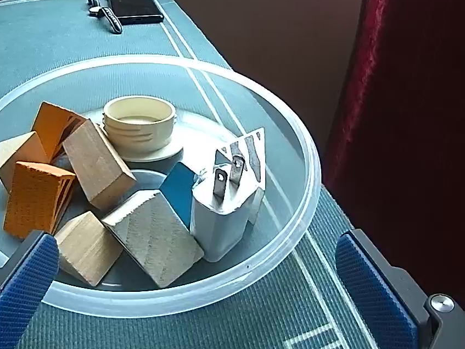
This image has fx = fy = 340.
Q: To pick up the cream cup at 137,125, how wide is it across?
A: 4.7 cm
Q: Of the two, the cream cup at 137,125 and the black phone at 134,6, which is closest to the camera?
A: The cream cup
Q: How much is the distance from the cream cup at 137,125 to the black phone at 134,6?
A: 36.2 cm
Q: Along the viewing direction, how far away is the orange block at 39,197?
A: 16.9 cm
